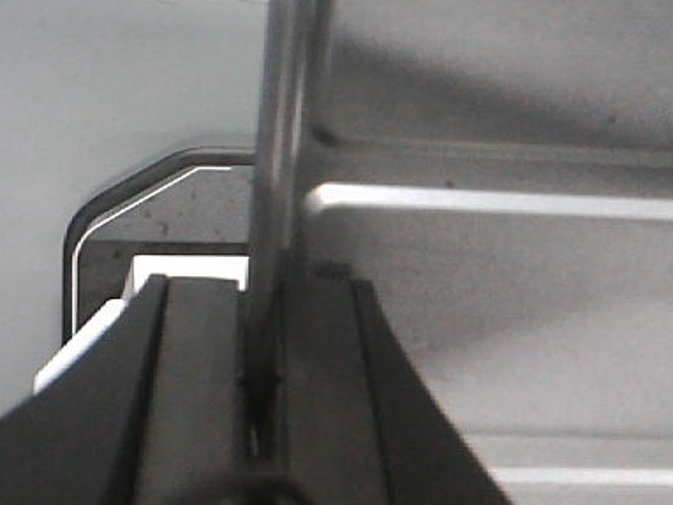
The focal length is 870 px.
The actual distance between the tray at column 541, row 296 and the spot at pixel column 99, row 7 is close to 82 cm.
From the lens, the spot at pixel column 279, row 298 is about 12 cm away.
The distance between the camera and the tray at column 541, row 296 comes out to 18 cm.
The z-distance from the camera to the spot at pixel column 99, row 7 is 89 cm.
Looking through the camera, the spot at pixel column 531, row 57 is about 16 cm away.
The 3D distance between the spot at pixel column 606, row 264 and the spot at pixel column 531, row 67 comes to 5 cm.
